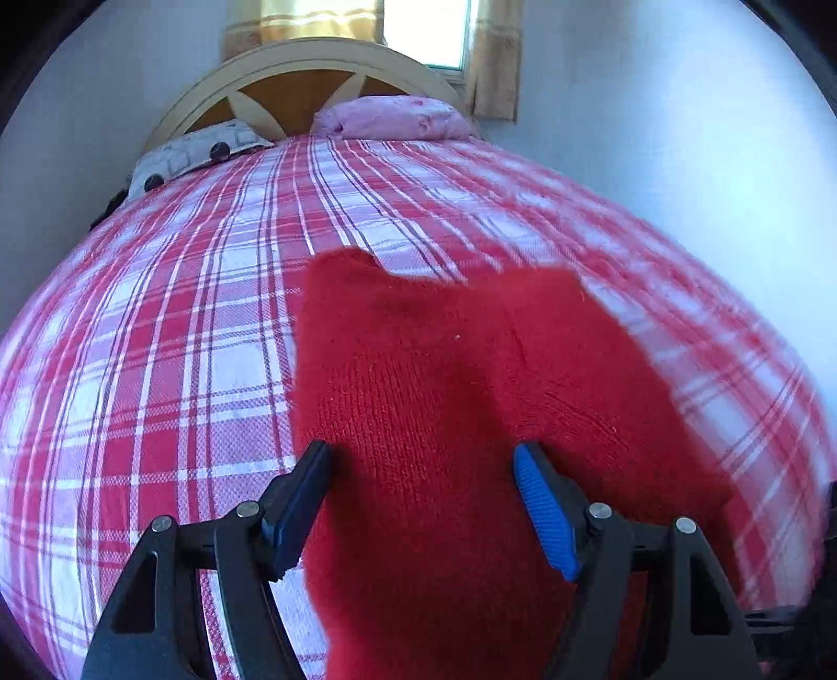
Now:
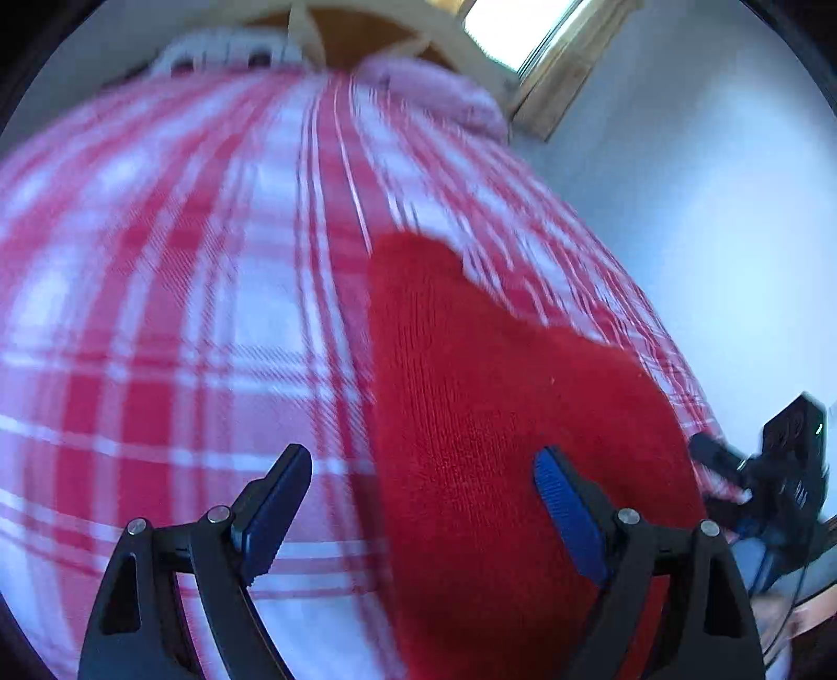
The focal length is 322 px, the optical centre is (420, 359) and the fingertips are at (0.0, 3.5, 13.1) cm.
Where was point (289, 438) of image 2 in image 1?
[255, 447]
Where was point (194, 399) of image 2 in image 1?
[188, 435]
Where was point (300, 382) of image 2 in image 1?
[262, 404]
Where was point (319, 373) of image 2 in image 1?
[276, 393]
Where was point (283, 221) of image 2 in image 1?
[248, 286]
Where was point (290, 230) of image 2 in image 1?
[253, 291]
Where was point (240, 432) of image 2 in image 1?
[218, 450]
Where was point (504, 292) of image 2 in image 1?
[461, 273]
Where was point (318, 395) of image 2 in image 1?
[275, 410]
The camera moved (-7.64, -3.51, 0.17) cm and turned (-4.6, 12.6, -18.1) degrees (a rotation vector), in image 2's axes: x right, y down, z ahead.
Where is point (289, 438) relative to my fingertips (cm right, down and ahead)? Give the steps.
In image 1: (255, 447)
Lens distortion: too large to triangulate
Depth by eye: about 13.6 cm
Right of the camera: about -6.0 cm
Down from the camera: about 3.6 cm
Offset = (right, down, depth) - fingertips = (-6.0, 3.6, 13.6) - (0.0, 3.5, 13.1) = (-6.0, 0.1, 0.5) cm
Would the fingertips close on that exact spot? no
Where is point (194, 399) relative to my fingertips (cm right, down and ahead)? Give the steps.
In image 1: (188, 435)
Lens distortion: too large to triangulate
Depth by eye: about 12.2 cm
Right of the camera: about -10.5 cm
Down from the camera: about 1.9 cm
Offset = (right, down, depth) - fingertips = (-10.5, 1.9, 12.2) - (0.0, 3.5, 13.1) = (-10.5, -1.6, -0.9) cm
Would the fingertips close on that exact spot? no
